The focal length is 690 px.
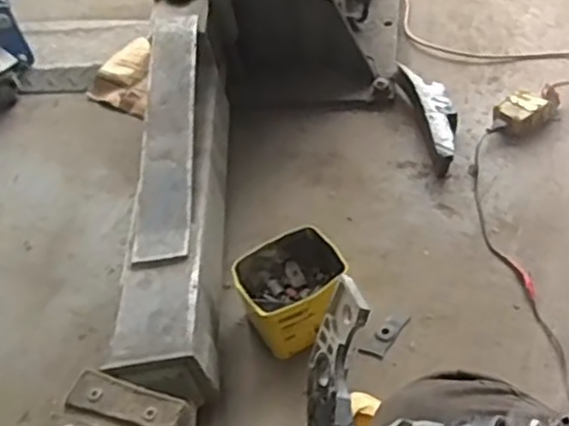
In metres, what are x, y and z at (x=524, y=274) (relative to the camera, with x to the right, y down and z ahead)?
(0.345, 0.089, 0.945)

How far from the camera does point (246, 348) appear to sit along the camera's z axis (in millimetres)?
954

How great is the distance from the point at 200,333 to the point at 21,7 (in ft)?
4.35

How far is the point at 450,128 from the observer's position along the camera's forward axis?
1.15 m

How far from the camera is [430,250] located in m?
1.02

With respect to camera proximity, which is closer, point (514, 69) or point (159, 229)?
point (159, 229)

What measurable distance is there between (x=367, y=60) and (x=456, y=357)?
717 mm

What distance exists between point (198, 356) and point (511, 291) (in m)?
0.42

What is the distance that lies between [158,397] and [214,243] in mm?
365

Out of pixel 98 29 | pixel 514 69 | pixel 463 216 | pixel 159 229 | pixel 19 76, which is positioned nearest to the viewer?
pixel 159 229

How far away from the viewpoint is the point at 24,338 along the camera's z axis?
1036 mm

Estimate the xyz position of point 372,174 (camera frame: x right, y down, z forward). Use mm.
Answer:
(151, -66, 1169)

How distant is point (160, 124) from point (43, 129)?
44.0cm

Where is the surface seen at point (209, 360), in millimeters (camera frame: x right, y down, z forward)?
(-86, 180, 872)

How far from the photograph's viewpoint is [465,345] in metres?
0.89

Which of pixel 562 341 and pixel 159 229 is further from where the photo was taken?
pixel 159 229

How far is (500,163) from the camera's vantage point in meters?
1.14

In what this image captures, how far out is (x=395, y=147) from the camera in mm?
1202

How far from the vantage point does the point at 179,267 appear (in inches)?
35.74

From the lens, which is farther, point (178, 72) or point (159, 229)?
point (178, 72)

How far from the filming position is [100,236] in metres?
1.17

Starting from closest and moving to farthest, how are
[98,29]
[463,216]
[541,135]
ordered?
[463,216] < [541,135] < [98,29]

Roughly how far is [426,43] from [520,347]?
2.635ft
